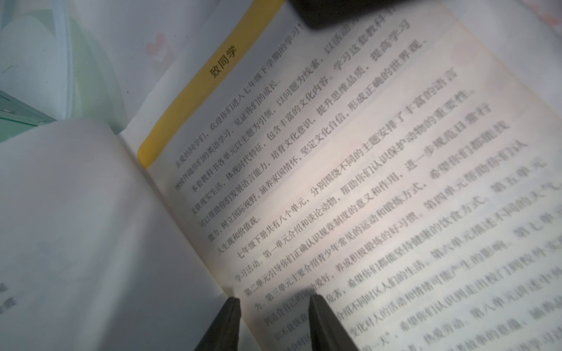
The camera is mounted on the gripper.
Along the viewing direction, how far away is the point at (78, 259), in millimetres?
About 85 mm.
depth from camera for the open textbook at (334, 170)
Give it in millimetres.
About 92 mm.
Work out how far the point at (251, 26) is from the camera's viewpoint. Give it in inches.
About 4.1 in.
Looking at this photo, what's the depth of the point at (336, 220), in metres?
About 0.092 m.
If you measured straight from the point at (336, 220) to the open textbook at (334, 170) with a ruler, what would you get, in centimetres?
About 2.2 cm.
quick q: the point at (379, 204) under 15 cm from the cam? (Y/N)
Y.
